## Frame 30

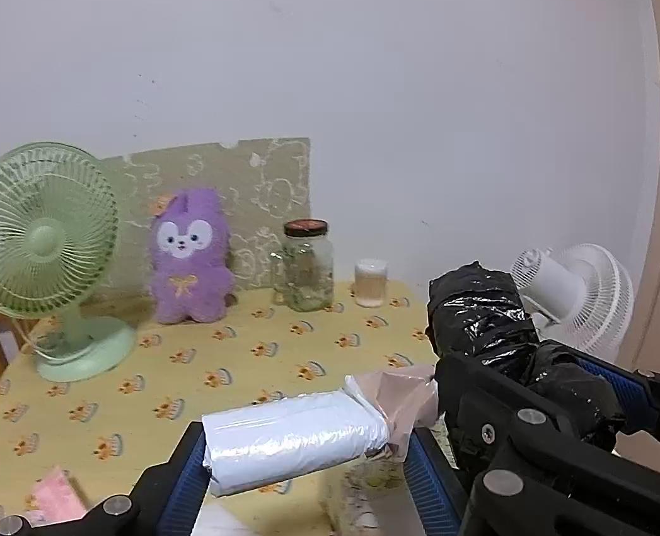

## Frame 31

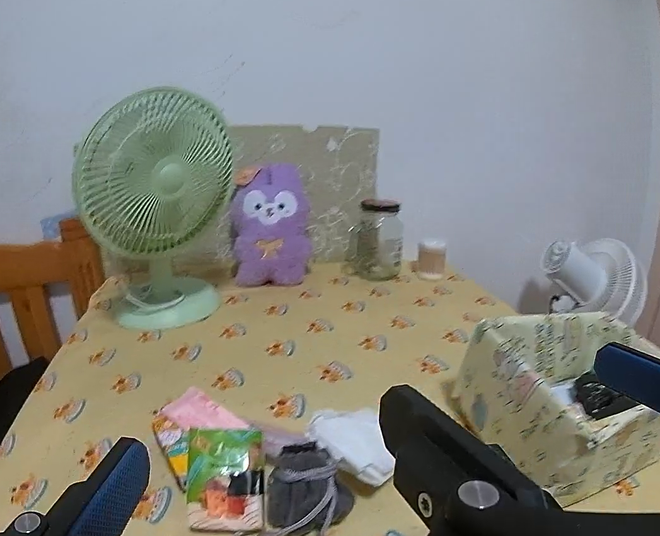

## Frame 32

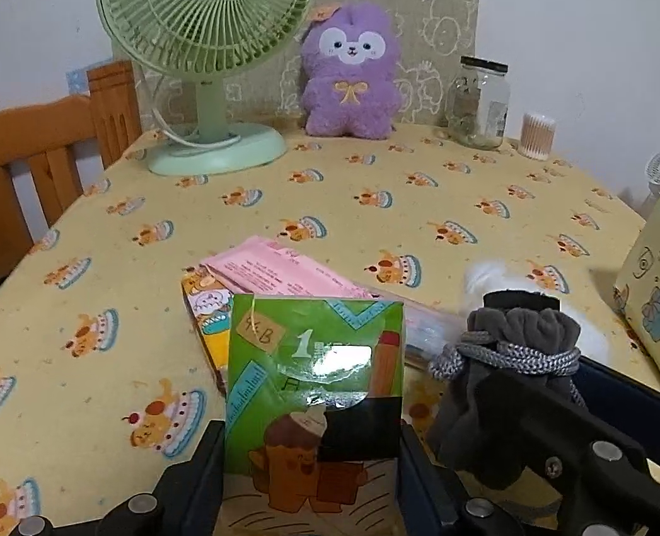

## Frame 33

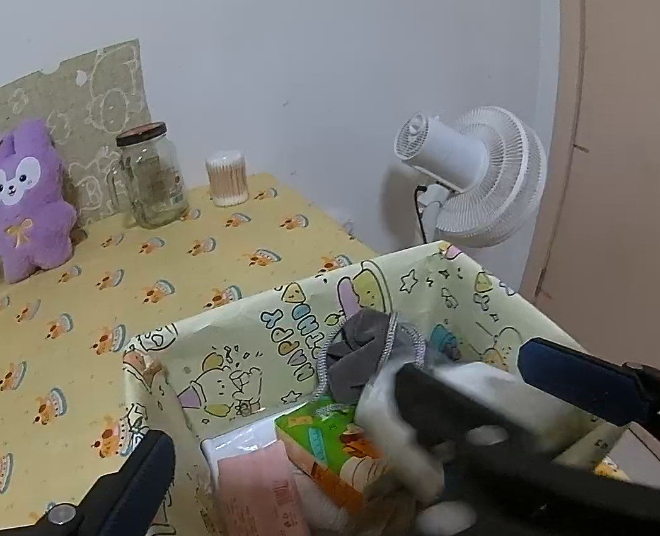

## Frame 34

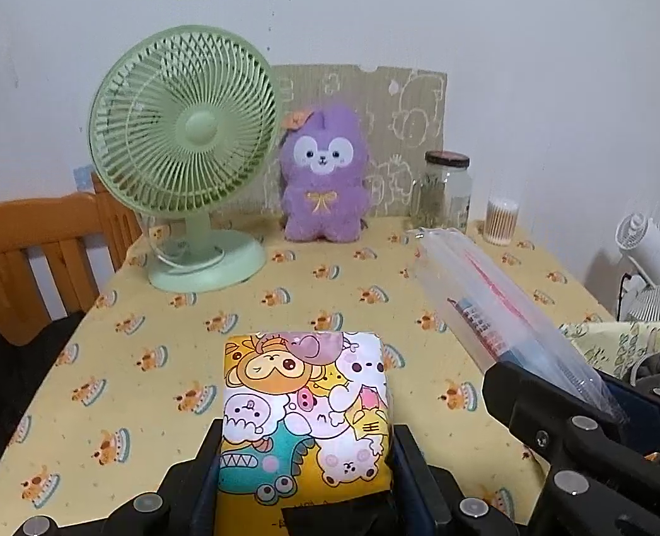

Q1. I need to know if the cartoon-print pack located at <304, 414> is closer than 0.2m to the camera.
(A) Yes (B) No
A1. (A) Yes

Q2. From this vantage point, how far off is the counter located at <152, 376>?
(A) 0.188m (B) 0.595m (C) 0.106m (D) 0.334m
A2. (D) 0.334m

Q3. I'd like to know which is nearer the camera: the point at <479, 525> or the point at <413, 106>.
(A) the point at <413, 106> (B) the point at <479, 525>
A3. (B) the point at <479, 525>

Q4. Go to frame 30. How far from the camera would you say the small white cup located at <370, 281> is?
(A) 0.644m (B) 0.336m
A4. (A) 0.644m

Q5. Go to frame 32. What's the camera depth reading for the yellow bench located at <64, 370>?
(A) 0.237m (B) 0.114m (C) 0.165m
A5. (C) 0.165m

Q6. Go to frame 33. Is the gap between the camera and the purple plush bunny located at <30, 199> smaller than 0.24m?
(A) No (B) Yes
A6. (A) No

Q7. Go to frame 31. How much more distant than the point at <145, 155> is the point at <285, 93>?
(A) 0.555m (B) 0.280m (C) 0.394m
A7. (B) 0.280m

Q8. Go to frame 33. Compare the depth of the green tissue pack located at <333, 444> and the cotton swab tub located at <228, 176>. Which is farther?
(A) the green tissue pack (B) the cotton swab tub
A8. (B) the cotton swab tub

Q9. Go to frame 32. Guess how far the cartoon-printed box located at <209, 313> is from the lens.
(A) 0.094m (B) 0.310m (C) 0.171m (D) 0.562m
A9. (C) 0.171m

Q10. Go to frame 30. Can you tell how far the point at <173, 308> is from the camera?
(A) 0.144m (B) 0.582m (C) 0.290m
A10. (B) 0.582m

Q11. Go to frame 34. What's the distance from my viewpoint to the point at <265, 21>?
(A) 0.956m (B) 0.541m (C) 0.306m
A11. (B) 0.541m

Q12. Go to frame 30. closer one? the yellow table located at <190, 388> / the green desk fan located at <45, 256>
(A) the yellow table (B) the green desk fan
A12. (B) the green desk fan

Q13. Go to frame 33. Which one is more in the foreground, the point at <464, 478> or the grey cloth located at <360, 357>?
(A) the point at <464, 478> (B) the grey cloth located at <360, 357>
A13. (A) the point at <464, 478>

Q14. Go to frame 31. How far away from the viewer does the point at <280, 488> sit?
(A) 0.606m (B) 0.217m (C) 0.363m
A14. (B) 0.217m

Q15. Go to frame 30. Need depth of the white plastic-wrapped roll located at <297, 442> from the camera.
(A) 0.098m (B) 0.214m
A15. (A) 0.098m

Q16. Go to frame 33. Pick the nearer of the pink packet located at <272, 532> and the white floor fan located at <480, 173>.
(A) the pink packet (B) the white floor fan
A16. (A) the pink packet

